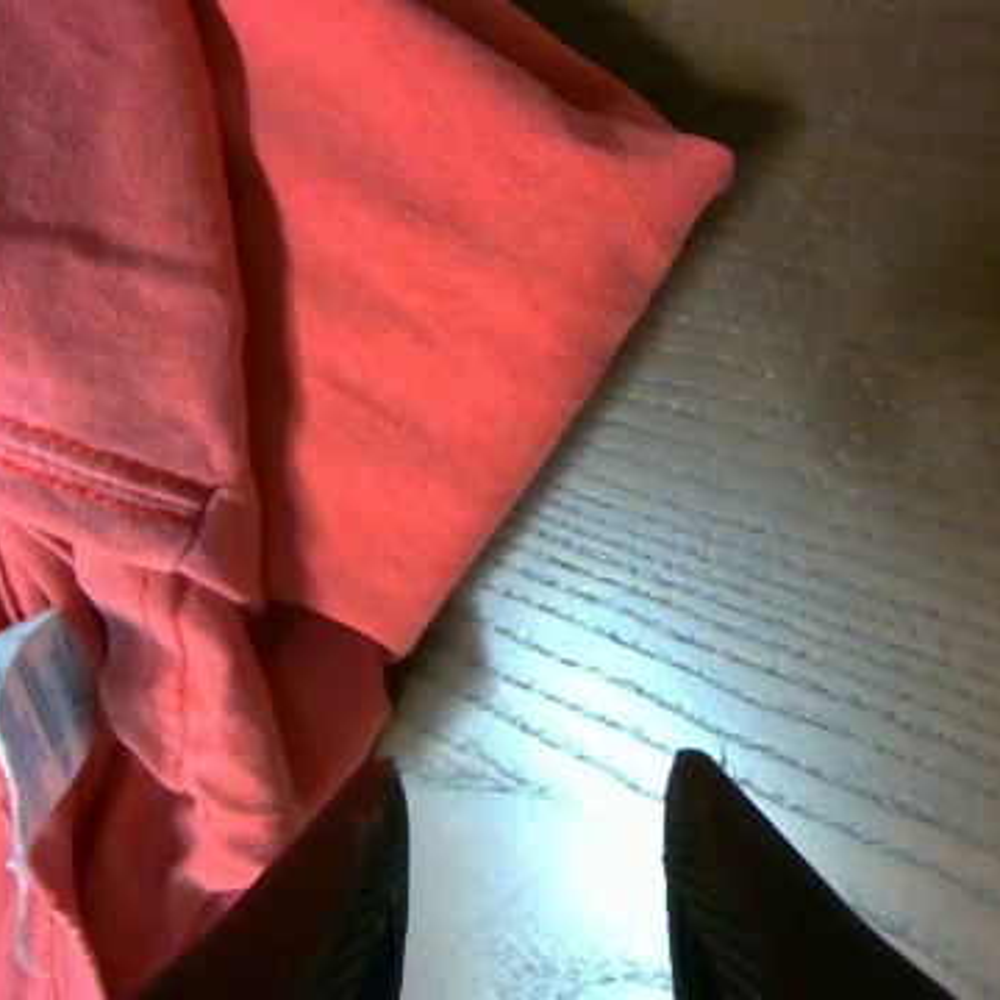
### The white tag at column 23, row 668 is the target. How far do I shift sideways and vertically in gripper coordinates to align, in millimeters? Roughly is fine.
Left by 91 millimeters, down by 23 millimeters.

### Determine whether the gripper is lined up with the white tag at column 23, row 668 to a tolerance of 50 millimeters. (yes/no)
No.

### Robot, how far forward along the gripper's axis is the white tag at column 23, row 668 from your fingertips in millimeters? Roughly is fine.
Around 60 millimeters.

